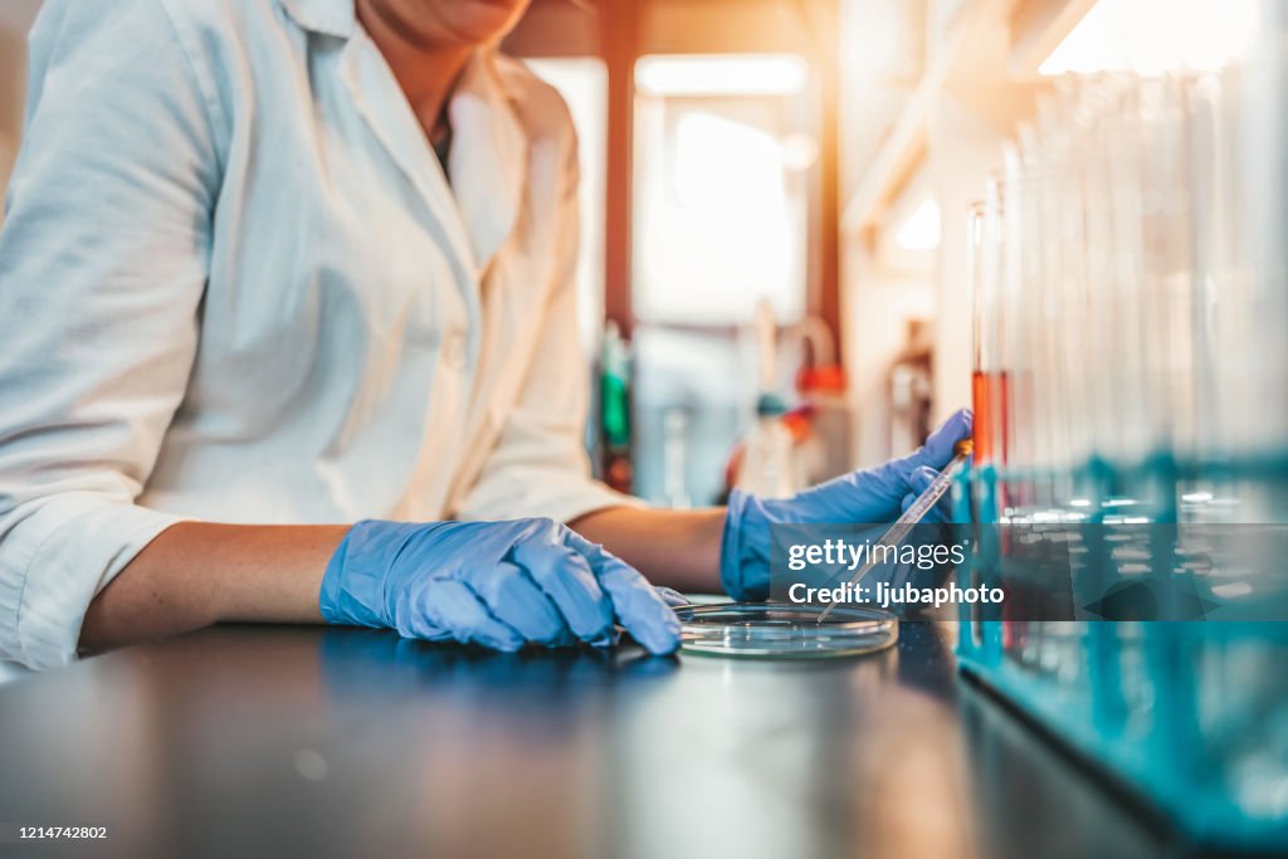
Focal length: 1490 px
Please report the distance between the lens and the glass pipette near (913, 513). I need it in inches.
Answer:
About 30.5 inches from the camera.
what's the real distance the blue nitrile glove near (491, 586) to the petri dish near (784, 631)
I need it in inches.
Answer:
Looks like 5.5 inches.
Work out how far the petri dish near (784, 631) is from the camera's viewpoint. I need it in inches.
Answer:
The petri dish near (784, 631) sits about 26.5 inches away.
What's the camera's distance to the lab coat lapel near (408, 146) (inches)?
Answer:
I'd estimate 42.6 inches.
